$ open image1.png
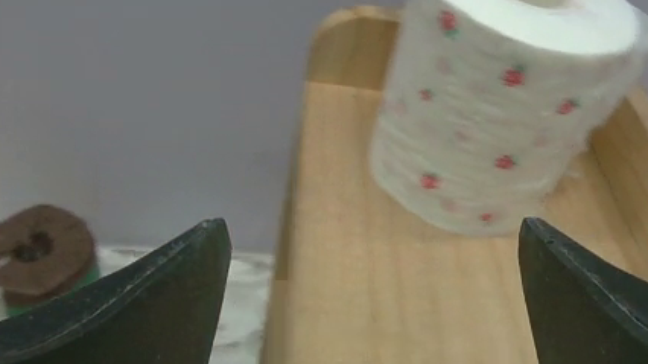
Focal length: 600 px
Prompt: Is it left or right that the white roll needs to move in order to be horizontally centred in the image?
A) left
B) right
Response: A

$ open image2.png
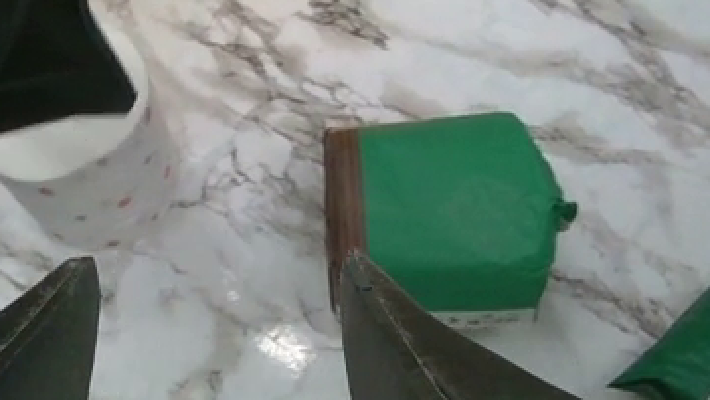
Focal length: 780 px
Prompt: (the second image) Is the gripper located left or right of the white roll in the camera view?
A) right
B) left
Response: A

